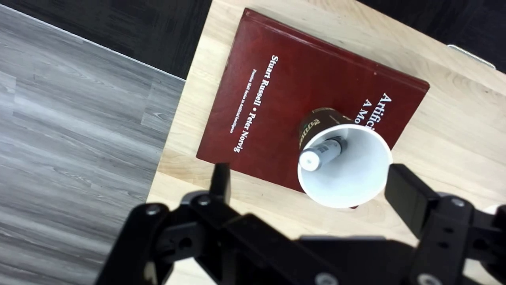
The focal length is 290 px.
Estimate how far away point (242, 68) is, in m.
0.346
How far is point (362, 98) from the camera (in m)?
0.357
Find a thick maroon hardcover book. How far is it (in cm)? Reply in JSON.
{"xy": [304, 87], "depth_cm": 35.3}
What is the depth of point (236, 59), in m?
0.341
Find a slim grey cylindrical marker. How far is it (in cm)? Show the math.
Pixel: (326, 153)
Edge pixels: (316, 144), (324, 164)
Span in pixels = √((324 - 316)² + (164 - 144)²) = 22 px
True span ≈ 1.9 cm
Distance from the camera = focal length × true span / span in pixels = 290 × 1.9 / 22 = 25.0 cm
